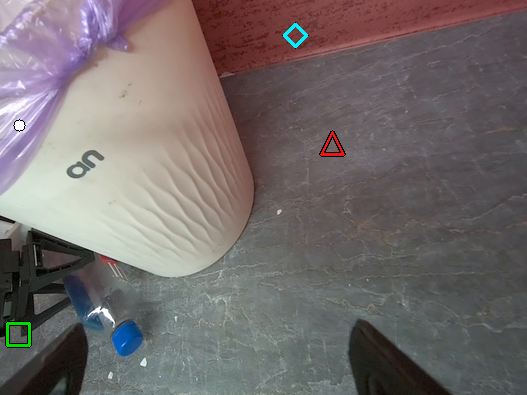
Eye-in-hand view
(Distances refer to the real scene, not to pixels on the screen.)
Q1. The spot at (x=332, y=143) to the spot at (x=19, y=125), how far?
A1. 35.2 cm

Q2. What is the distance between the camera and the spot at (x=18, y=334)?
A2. 36.4 cm

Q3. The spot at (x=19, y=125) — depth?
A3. 10.9 cm

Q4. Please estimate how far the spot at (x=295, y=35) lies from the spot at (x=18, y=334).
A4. 64.9 cm

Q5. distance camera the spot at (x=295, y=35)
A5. 47.7 cm

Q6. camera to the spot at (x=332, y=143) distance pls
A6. 39.1 cm

